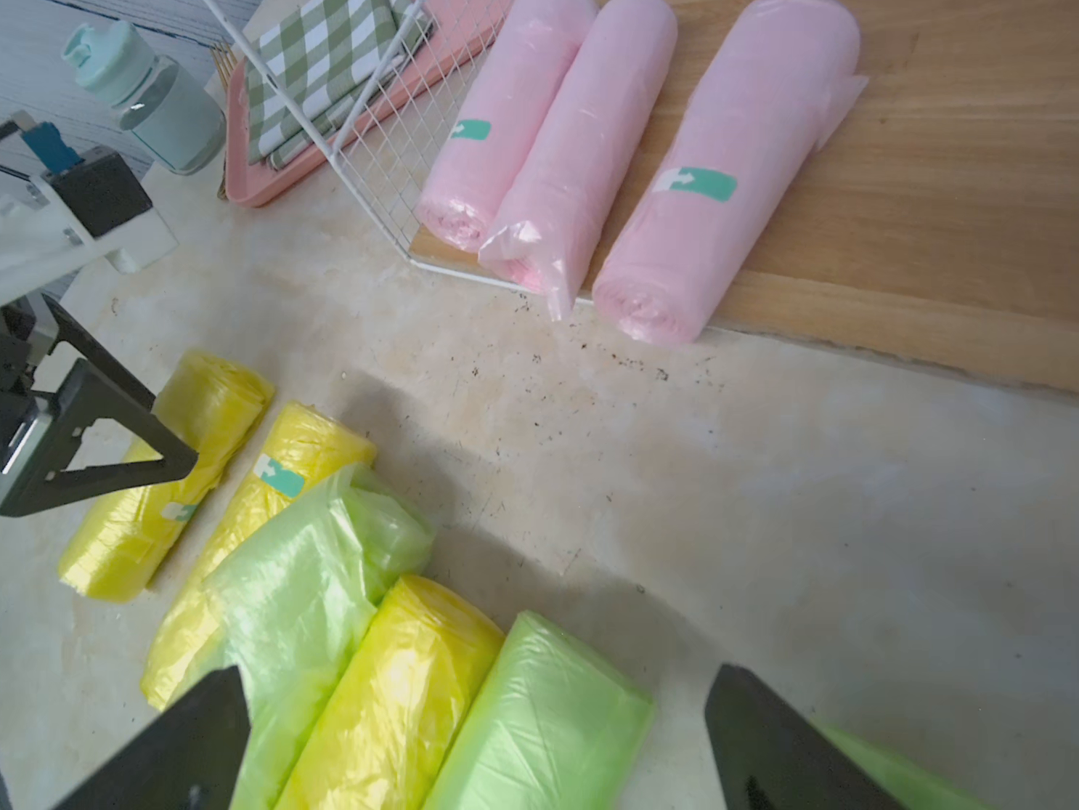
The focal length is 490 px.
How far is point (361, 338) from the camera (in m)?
0.300
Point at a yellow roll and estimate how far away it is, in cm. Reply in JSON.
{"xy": [211, 399], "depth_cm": 27.5}
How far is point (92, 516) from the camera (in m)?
0.272
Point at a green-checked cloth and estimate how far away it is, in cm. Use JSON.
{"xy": [323, 49], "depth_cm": 42.1}
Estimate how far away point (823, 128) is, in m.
0.189
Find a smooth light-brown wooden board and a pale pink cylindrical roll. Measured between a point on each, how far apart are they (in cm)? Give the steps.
Smooth light-brown wooden board: at (966, 239), depth ≈ 17.2 cm
Pale pink cylindrical roll: at (778, 88), depth ≈ 17.7 cm
Difference in the image plane ≈ 8.2 cm
Depth difference = 17.7 - 17.2 = 0.5 cm
Distance = √(difference in the image plane² + depth difference²) = √(8.2² + 0.5²) = 8.2 cm
